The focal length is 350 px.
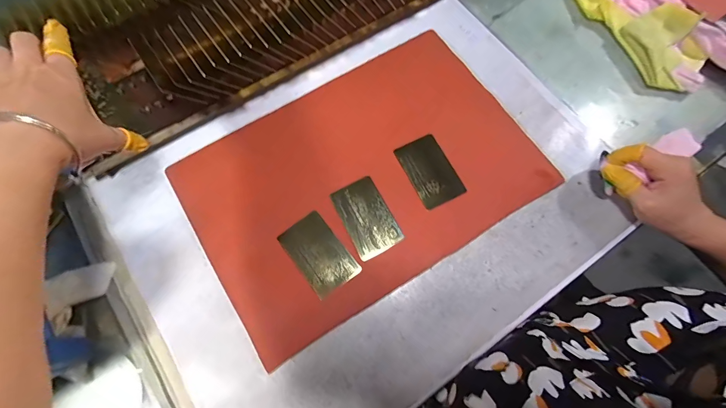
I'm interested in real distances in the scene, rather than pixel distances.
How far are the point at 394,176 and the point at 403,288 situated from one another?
126 millimetres

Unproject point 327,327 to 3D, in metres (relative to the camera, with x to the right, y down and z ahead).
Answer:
(-0.037, 0.128, 0.358)

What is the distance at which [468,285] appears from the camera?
0.37 meters

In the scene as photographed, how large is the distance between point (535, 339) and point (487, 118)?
0.884 ft

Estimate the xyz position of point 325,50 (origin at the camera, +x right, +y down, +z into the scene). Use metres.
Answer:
(-0.048, -0.197, 0.443)

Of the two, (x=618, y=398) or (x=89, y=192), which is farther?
(x=89, y=192)

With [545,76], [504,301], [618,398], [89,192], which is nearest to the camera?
[618,398]

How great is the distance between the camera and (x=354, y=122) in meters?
0.42

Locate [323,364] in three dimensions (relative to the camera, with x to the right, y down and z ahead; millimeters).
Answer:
(-40, 162, 348)

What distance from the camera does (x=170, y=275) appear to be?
376mm

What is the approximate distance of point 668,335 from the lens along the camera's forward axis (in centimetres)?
20.9

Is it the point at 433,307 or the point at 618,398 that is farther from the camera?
the point at 433,307

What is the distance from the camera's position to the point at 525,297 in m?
0.36

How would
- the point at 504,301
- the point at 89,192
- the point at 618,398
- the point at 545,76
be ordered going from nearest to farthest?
the point at 618,398 < the point at 504,301 < the point at 89,192 < the point at 545,76

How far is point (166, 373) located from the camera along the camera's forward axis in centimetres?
34.5

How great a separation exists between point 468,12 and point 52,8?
0.51 m

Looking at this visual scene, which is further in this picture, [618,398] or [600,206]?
[600,206]

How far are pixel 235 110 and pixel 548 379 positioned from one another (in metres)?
0.42

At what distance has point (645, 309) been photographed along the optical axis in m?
0.23

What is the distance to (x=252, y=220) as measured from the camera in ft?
1.25

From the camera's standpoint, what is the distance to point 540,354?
222mm

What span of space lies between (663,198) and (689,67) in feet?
0.77

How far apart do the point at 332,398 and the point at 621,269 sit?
1.22 meters
